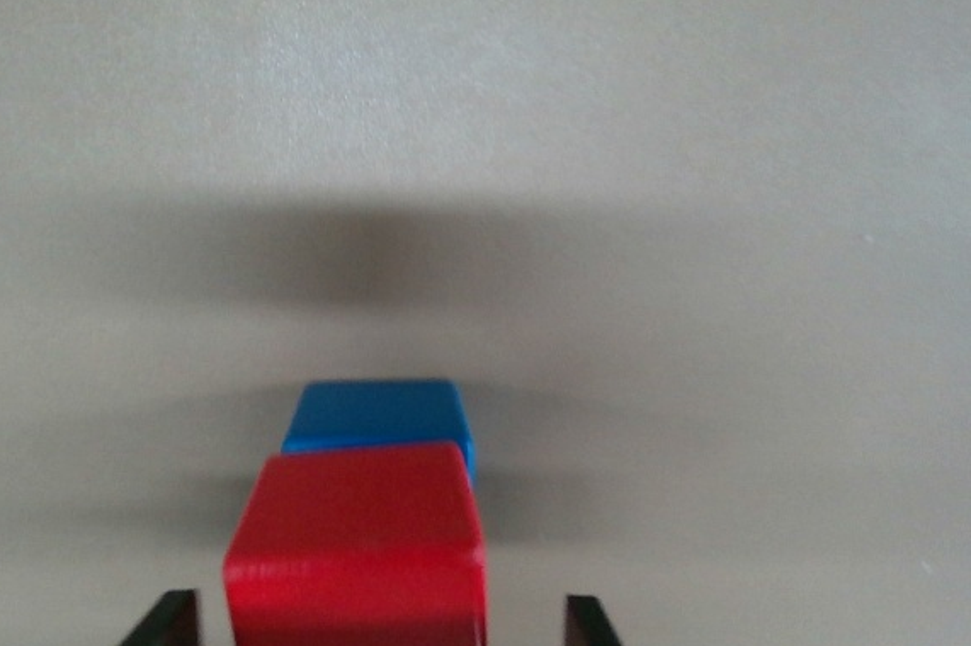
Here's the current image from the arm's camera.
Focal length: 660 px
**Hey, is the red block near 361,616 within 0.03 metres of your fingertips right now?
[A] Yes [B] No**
[B] No

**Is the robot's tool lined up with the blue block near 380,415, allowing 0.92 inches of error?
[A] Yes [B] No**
[B] No

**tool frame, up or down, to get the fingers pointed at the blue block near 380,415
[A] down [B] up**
[B] up

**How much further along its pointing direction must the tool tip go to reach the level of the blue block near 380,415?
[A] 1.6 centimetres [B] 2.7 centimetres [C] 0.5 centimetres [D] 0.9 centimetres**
[B] 2.7 centimetres

